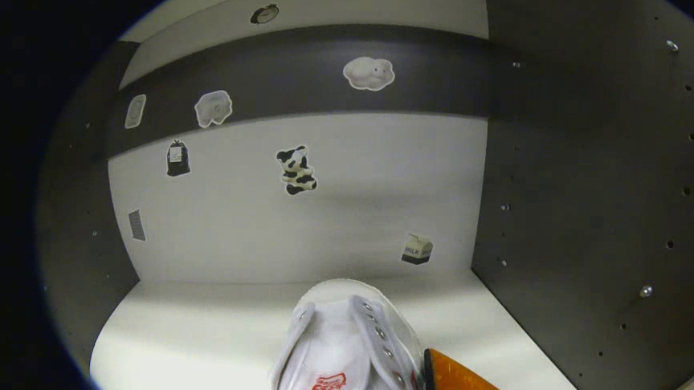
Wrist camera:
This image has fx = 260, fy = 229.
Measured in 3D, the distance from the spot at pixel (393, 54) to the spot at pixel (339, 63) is 6 centimetres.
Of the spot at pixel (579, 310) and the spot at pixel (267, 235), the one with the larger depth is the spot at pixel (267, 235).
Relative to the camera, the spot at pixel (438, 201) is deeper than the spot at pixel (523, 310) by 10 centimetres.
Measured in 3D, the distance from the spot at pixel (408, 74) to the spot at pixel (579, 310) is 29 centimetres.
